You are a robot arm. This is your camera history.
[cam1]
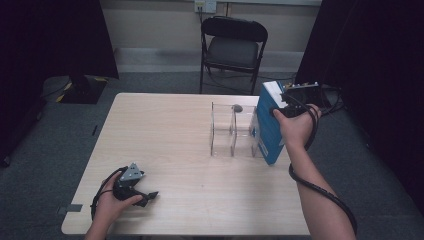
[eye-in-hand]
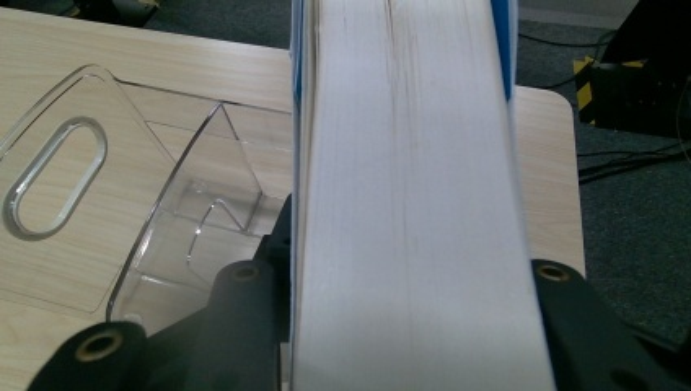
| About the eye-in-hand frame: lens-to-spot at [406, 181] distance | 7.2 cm |
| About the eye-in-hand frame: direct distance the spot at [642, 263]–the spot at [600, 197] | 21.8 cm |
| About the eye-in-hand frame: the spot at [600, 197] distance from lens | 110.7 cm |
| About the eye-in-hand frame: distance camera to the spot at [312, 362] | 6.0 cm |
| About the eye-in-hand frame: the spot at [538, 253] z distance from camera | 30.2 cm |
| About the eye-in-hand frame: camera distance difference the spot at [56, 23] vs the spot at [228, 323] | 39.7 cm |
